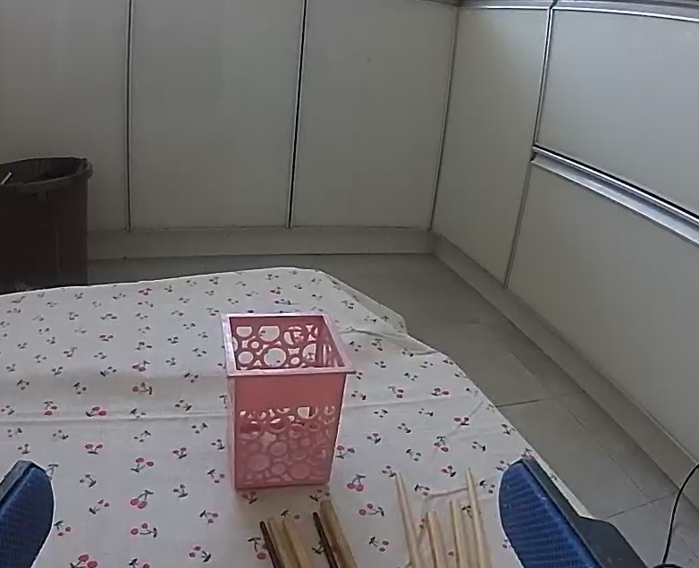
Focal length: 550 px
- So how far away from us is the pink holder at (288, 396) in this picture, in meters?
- 0.331 m
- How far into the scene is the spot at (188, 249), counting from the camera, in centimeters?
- 135.3 cm
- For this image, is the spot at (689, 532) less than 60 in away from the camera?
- Yes
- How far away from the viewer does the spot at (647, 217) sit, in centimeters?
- 81.0 cm
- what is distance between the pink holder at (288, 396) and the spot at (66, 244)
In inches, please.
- 33.8 in
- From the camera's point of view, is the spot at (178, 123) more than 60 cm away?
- Yes
